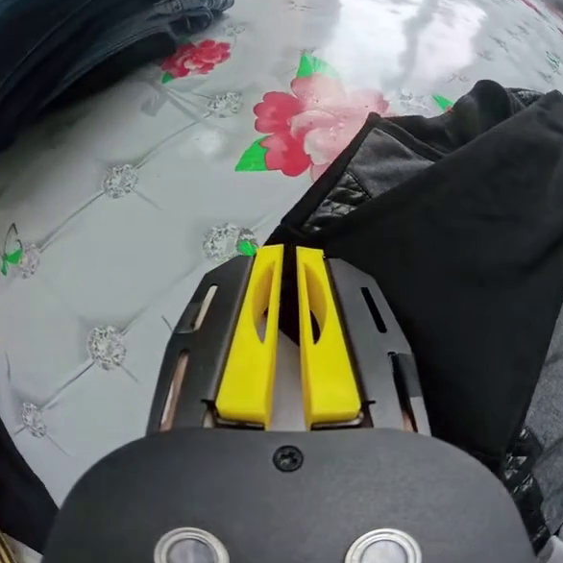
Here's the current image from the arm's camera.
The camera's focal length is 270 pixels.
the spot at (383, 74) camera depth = 8 in
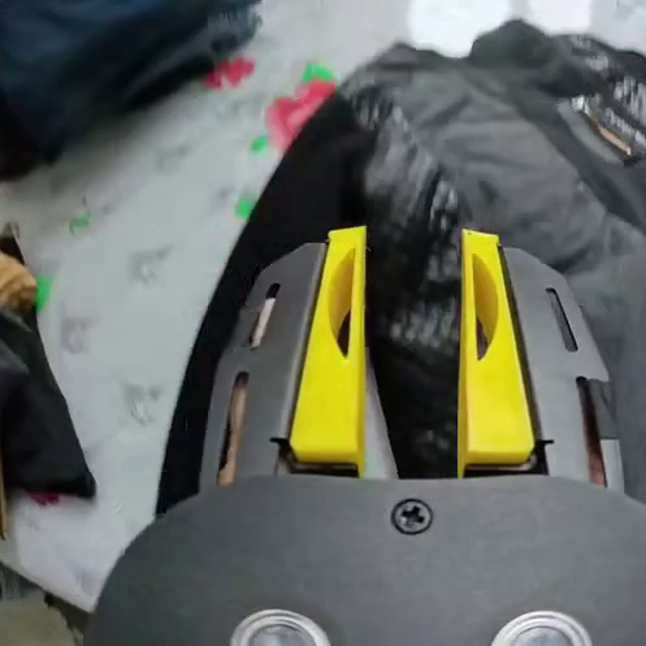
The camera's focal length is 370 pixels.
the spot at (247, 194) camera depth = 13 in
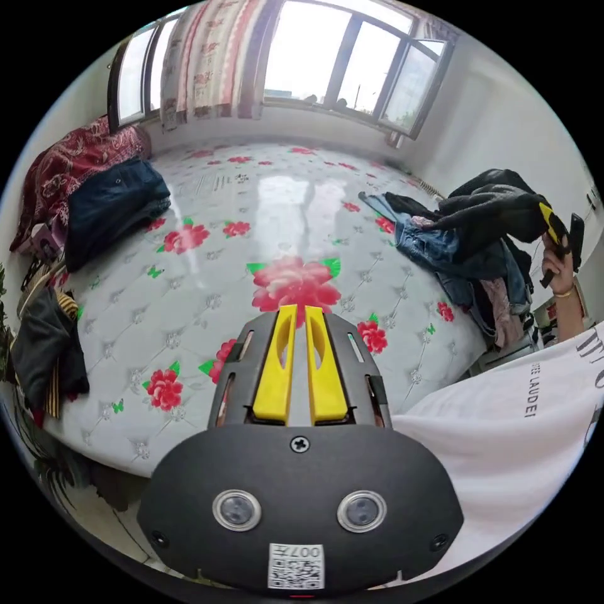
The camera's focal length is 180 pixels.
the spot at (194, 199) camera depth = 19 in
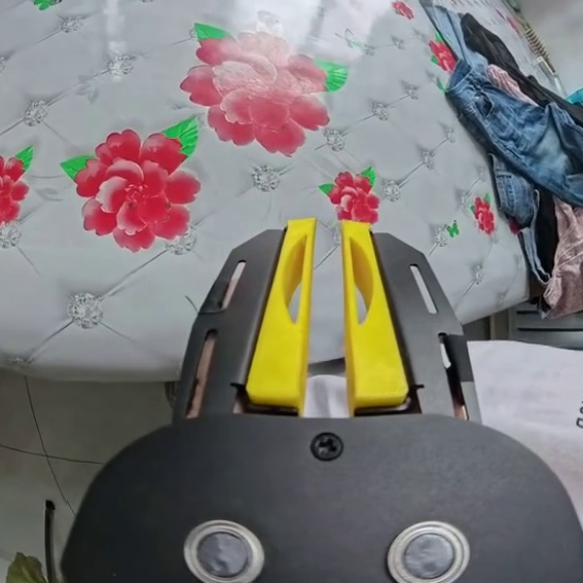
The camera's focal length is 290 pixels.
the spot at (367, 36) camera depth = 14 in
